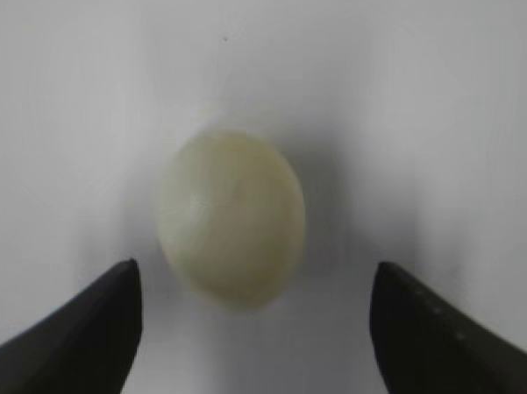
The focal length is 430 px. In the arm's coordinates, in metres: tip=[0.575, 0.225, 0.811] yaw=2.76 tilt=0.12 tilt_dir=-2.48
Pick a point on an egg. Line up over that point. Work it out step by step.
Egg: at (231, 231)
Spot straight below the gripper: (256, 297)
Offset right in the picture ≈ -0.007 m
Offset up in the picture ≈ 0.021 m
Picture right, in the arm's axes = (cos(yaw), sin(yaw)) = (cos(2.76), sin(2.76)) = (-0.928, 0.372)
Picture up, in the arm's axes = (-sin(yaw), cos(yaw)) = (-0.372, -0.928)
Move = offset right × picture right + offset up × picture up = -0.007 × (-0.928, 0.372) + 0.021 × (-0.372, -0.928) = (-0.001, -0.022) m
New position = tip + move = (0.575, 0.225) + (-0.001, -0.022) = (0.574, 0.203) m
Length of the move = √((-0.001)² + (-0.022)²) = 0.022 m
Lined up before the move (within 0.02 m)? 0.022 ≥ 0.02, so no
